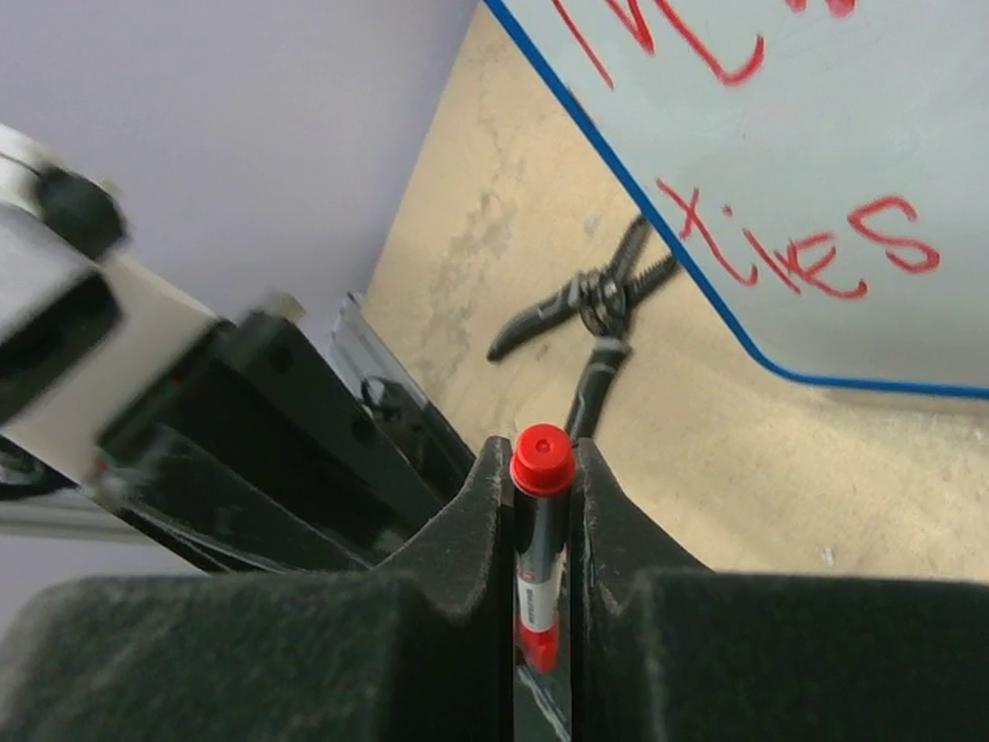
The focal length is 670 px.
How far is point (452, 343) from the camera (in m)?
0.550
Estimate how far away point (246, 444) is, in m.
0.193
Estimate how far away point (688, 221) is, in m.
0.226
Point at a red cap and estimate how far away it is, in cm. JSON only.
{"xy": [541, 452], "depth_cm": 12.0}
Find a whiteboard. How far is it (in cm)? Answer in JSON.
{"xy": [906, 166], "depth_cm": 16.2}
